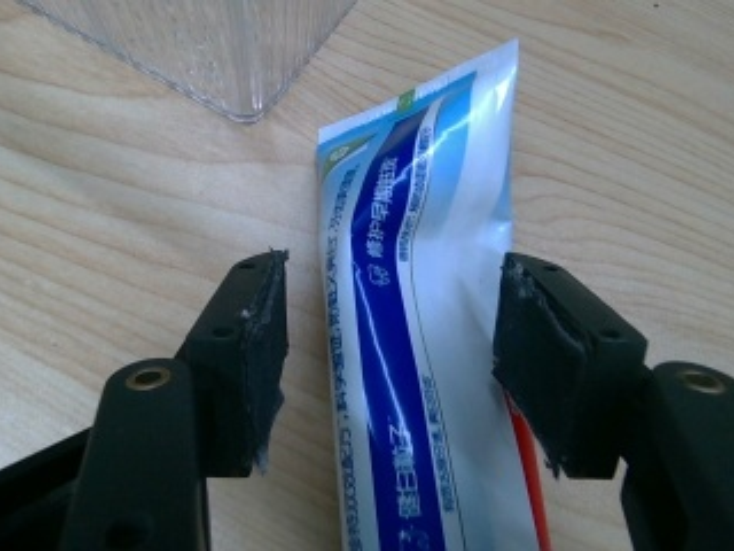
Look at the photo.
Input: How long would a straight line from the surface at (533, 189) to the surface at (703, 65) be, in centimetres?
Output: ~8.7 centimetres.
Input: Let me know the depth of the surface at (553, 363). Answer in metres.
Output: ~0.077 metres.
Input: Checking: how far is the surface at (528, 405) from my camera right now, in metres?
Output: ~0.084 metres.
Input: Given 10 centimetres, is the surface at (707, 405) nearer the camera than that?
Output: Yes.
